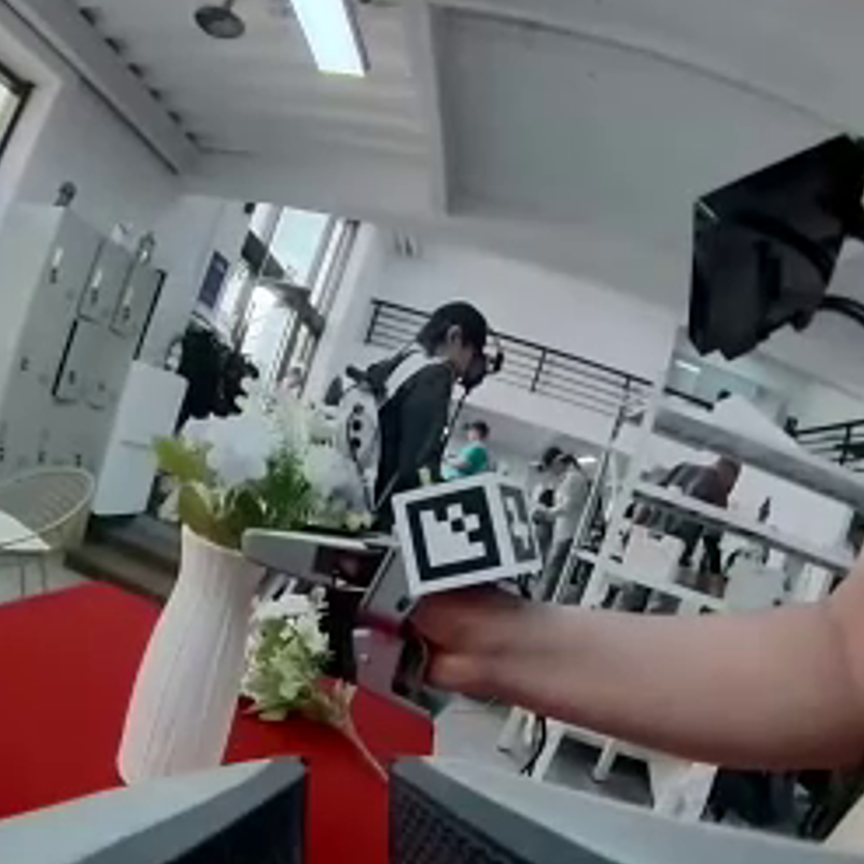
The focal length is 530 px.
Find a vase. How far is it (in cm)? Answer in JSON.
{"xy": [190, 662], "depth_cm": 40.0}
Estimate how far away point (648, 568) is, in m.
2.384
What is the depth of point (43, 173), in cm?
238.8
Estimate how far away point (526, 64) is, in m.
1.783
